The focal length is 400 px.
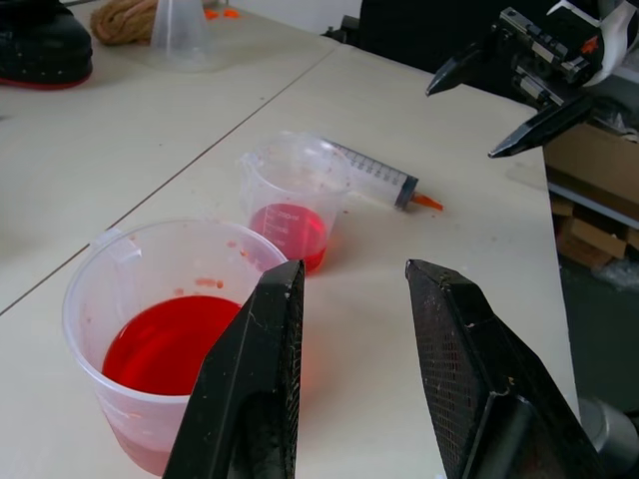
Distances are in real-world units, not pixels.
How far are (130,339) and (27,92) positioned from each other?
366 mm

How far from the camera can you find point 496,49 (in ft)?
0.98

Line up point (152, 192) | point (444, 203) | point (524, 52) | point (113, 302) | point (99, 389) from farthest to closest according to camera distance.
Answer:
1. point (444, 203)
2. point (152, 192)
3. point (524, 52)
4. point (113, 302)
5. point (99, 389)

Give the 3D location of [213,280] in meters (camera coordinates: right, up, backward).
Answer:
(-0.059, -0.023, -0.222)

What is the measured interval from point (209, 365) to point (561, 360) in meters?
0.34

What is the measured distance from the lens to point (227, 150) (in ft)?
1.38

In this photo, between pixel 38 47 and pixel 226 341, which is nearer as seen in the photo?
pixel 226 341

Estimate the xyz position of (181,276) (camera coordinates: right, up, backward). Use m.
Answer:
(-0.077, -0.020, -0.220)

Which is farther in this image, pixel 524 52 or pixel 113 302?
pixel 524 52

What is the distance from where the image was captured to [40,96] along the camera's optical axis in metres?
0.42

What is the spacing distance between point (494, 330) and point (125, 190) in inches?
13.68

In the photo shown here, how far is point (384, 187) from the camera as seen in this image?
0.39 metres

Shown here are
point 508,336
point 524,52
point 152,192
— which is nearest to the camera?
point 508,336

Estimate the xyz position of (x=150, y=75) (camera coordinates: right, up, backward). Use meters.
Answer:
(-0.217, 0.215, -0.504)

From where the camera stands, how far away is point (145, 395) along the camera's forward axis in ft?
0.44

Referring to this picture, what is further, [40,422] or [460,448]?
[40,422]

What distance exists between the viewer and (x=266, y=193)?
27.2cm

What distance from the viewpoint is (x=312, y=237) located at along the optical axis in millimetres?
295

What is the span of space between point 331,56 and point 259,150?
49.4 cm

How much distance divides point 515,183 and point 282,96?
330 mm

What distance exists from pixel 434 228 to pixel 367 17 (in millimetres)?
571

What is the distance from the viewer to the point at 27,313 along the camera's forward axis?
0.25 meters

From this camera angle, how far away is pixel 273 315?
0.07 m
